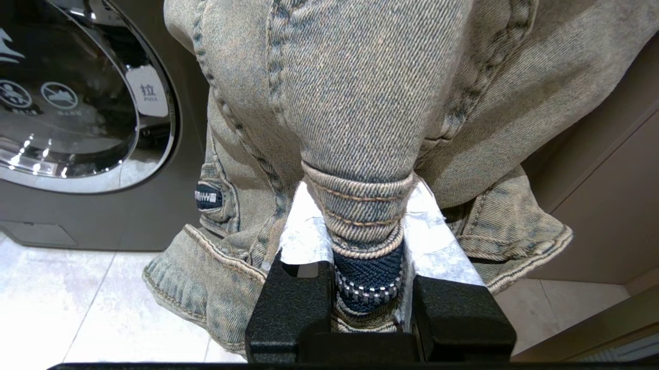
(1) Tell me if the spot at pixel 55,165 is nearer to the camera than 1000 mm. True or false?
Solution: True
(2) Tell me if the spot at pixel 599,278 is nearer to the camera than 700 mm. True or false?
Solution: False
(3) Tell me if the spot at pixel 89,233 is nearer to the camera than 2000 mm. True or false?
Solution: True
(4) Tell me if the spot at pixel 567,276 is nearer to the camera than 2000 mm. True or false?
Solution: True
